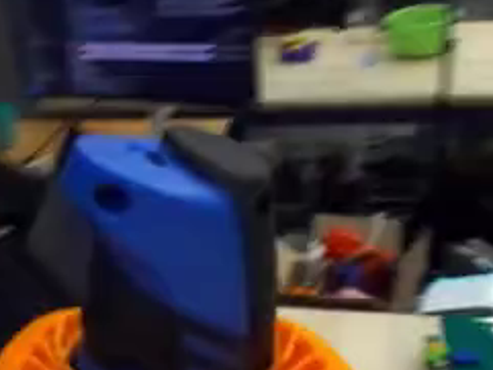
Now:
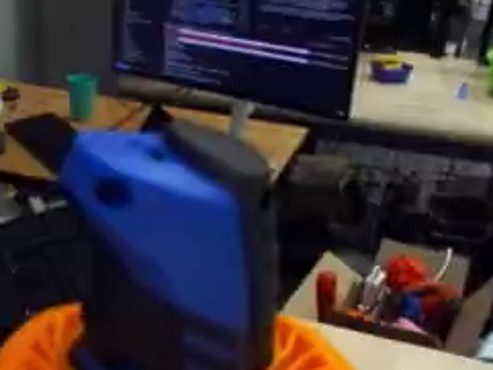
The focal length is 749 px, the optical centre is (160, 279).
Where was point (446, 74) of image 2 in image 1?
[349, 45]
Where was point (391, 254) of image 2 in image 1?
[327, 227]
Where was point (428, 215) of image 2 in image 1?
[362, 182]
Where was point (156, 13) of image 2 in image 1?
[57, 33]
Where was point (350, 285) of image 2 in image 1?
[292, 263]
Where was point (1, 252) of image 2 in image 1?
out of view
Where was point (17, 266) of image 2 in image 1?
out of view
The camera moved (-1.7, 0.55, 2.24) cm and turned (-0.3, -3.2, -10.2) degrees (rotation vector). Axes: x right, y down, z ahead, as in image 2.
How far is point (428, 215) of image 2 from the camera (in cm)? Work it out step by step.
Match in image 1: (362, 182)
Lens distortion: small
With the camera's turn undone = (362, 182) rotated by (0.3, 3.2, 10.2) degrees = (422, 218)
Parallax in x = 422 − 428 = -6 px, too small to triangulate
Depth ≈ 244.9 cm
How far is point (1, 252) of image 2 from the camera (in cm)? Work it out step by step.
Match in image 1: out of view, so can't triangulate
Depth ≈ 105.6 cm
